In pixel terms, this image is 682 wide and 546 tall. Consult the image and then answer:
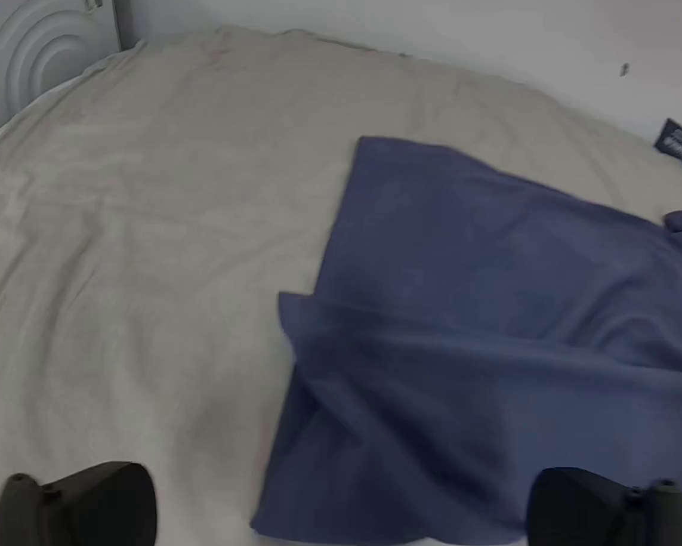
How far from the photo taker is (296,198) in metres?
0.28

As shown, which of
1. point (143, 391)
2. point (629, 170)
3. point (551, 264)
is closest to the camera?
point (143, 391)

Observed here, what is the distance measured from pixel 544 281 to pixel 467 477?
0.565 ft

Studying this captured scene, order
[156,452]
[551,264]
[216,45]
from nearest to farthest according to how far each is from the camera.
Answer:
[156,452] → [551,264] → [216,45]

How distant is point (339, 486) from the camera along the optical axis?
14.3 cm

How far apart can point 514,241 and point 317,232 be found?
0.17 meters

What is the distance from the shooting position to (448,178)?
0.32 m

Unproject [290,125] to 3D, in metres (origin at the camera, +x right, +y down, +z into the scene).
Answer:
(-0.058, -0.172, 0.370)

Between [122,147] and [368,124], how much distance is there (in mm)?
291

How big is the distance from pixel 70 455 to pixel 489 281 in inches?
11.74

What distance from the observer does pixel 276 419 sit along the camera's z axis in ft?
0.54

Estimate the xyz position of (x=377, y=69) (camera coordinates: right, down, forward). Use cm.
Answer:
(6.8, -39.4, 58.3)

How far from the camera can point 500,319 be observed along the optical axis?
21.6cm

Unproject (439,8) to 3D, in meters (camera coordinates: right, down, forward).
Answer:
(0.258, -0.722, 0.718)

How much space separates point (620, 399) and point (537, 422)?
0.280 feet

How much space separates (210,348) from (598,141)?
0.77 m

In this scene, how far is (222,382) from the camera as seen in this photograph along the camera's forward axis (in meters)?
0.17

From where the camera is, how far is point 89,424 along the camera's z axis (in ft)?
0.48

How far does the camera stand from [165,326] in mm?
192

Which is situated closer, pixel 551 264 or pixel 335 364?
pixel 335 364

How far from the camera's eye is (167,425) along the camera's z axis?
154 mm

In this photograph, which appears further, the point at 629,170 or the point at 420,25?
the point at 420,25

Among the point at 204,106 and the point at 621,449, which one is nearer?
the point at 621,449
